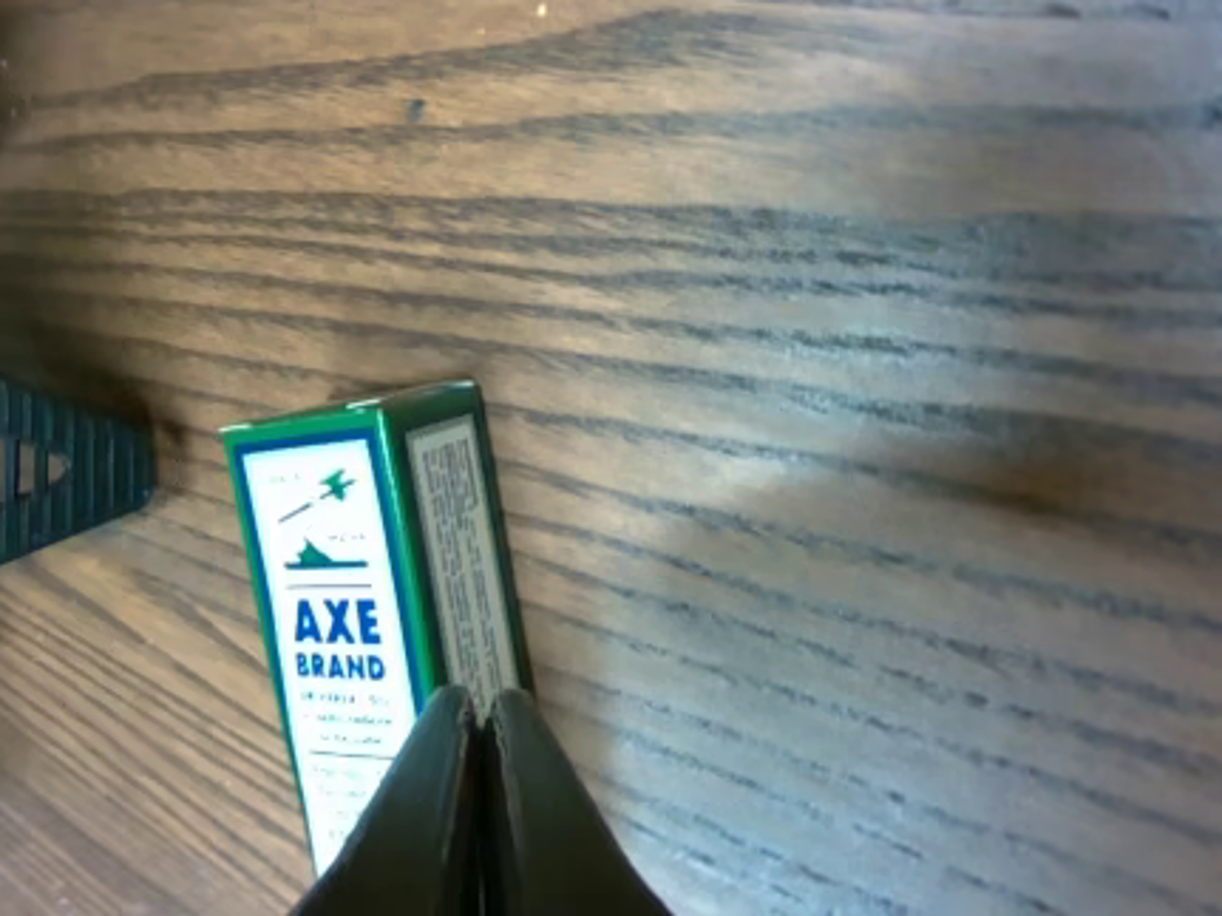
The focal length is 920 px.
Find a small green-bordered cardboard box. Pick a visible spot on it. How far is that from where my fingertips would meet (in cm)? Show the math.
Where the fingertips would meet: at (475, 740), depth ≈ 9.5 cm
Small green-bordered cardboard box: at (361, 475), depth ≈ 12.8 cm
Forward = object depth - fingertip depth = 12.8 - 9.5 = 3.3 cm
Right of the fingertips ≈ -1.6 cm
Down from the fingertips ≈ -2.5 cm
Straight-line distance = √(forward² + right² + down²) = √(3.3² + (-1.6)² + (-2.5)²) = 4.4 cm
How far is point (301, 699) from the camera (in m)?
0.14
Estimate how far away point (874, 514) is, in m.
0.12
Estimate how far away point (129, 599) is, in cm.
19.6
